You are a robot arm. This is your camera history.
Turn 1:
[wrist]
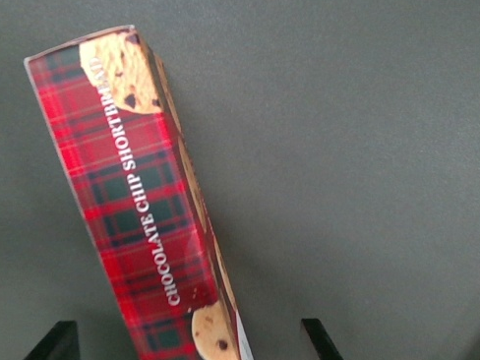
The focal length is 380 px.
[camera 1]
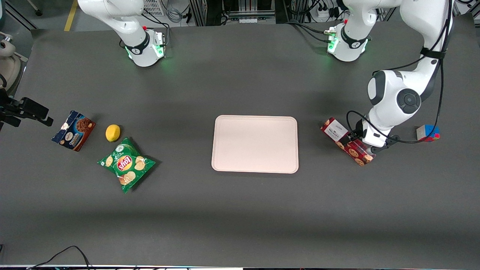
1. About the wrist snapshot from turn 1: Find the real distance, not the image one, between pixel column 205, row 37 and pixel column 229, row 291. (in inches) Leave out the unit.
5.5
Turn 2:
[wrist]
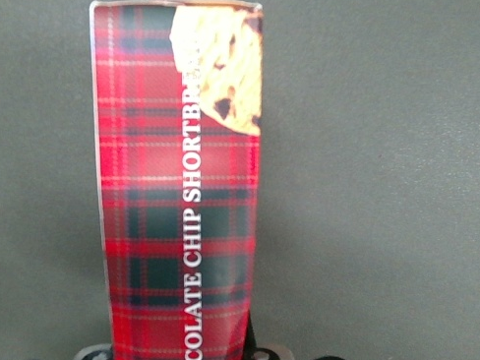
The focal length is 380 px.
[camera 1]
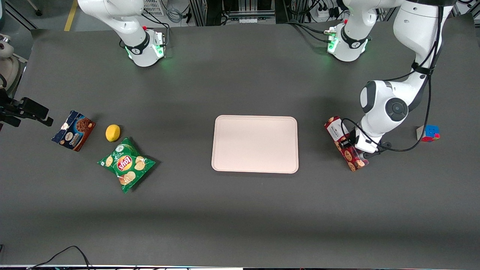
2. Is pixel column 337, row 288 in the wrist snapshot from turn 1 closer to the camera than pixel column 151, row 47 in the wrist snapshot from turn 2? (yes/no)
No.
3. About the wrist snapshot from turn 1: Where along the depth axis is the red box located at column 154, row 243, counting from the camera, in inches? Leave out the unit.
5.4
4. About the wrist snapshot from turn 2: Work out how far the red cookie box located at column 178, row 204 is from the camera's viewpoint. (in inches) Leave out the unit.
3.4
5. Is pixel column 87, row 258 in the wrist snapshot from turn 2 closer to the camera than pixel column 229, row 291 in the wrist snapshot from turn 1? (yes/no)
Yes.
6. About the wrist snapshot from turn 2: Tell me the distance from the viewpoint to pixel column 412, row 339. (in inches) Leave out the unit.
7.9
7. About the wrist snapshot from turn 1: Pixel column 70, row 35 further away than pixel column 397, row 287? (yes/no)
No.
